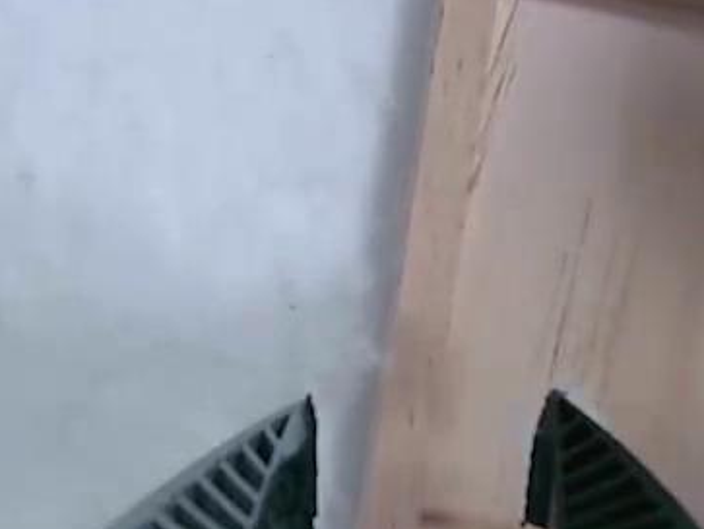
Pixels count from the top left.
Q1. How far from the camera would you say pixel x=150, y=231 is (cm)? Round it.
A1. Roughly 15 cm

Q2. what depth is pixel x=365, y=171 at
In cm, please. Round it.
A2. Roughly 15 cm

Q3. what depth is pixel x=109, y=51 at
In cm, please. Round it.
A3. Roughly 15 cm

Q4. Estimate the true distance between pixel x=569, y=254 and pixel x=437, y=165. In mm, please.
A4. Roughly 27 mm

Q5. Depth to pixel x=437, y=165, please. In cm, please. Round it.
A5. Roughly 15 cm

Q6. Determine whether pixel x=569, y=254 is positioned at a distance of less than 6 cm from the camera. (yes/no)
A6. No

